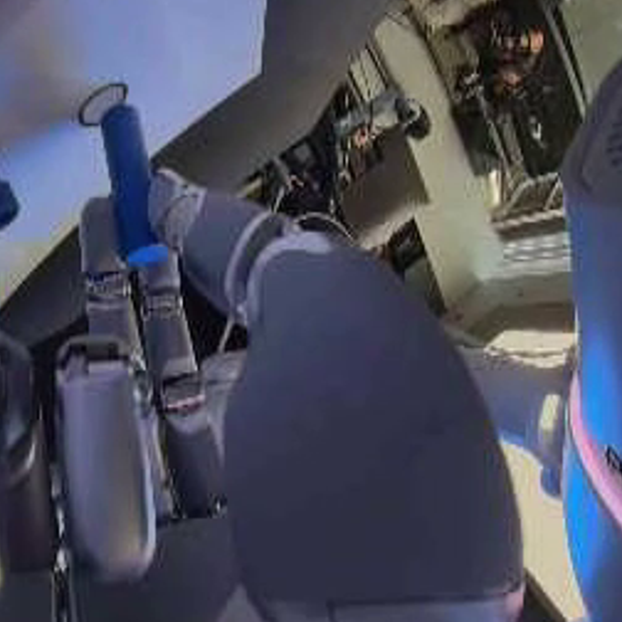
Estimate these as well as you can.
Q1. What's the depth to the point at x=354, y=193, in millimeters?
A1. 1479

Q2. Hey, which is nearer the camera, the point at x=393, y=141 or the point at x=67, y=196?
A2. point at x=67, y=196

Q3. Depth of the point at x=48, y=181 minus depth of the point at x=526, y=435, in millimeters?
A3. -263

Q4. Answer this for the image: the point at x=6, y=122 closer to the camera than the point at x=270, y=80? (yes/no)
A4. yes

